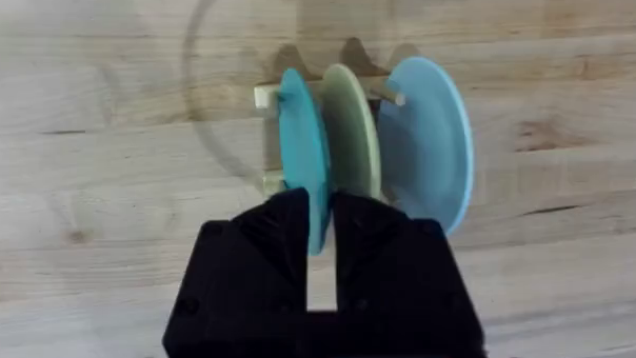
how far away is the spot at [578, 79] from the camera in this shot
I need it in centimeters. Round it. Format: JSON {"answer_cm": 31}
So how far away from us is the spot at [433, 128] in this picture in centimeters? Round it. Format: JSON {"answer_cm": 22}
How far into the scene is the spot at [562, 94], counting from the camera in centimeters? Round it. Format: JSON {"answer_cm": 32}
Work out how far the spot at [195, 38] is from the camera's viewpoint. I need it in centimeters. Round it. Format: JSON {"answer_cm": 27}
